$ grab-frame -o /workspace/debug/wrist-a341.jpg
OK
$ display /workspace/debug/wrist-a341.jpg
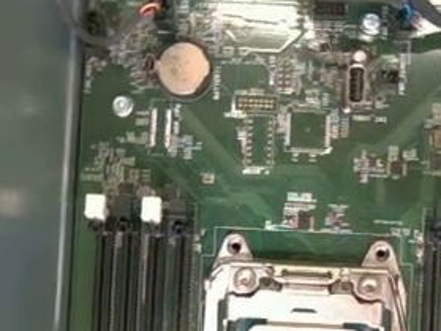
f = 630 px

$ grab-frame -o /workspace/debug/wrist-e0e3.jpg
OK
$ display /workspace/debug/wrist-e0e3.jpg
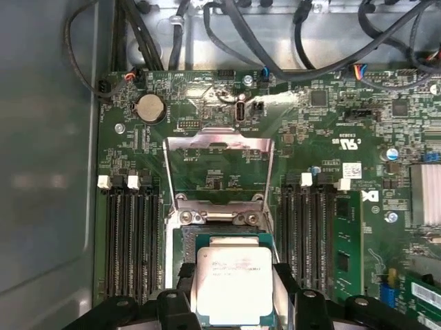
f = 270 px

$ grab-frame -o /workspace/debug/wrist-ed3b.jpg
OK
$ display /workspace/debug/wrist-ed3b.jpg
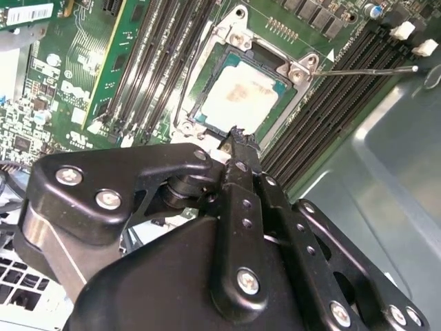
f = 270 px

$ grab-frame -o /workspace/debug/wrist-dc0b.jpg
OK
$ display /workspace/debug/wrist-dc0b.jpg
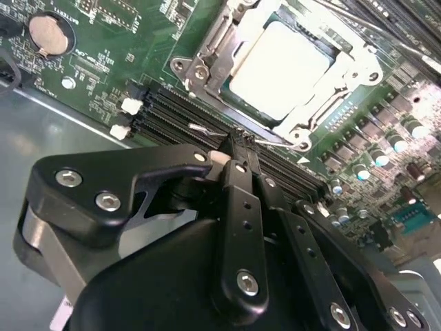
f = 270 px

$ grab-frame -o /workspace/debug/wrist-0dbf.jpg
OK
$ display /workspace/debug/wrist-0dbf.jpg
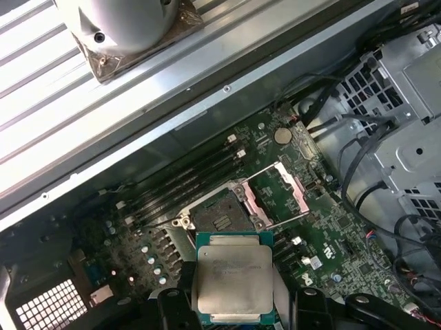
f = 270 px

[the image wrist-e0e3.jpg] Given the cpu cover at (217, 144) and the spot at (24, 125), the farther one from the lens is the cpu cover at (217, 144).
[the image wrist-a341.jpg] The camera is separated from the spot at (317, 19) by 24.5 cm.
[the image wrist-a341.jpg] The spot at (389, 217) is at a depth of 23.4 cm.
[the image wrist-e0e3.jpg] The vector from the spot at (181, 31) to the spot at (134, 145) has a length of 10.2 cm.
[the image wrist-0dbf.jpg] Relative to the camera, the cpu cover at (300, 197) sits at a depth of 31.6 cm.
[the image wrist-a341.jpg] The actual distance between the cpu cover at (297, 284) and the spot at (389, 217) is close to 4.3 cm.
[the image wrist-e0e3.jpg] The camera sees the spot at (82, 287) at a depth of 18.6 cm.
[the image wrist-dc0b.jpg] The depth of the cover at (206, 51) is 14.3 cm.
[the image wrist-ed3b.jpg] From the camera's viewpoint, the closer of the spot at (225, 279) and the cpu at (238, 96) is the spot at (225, 279).
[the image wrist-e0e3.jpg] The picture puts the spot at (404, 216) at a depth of 19.0 cm.
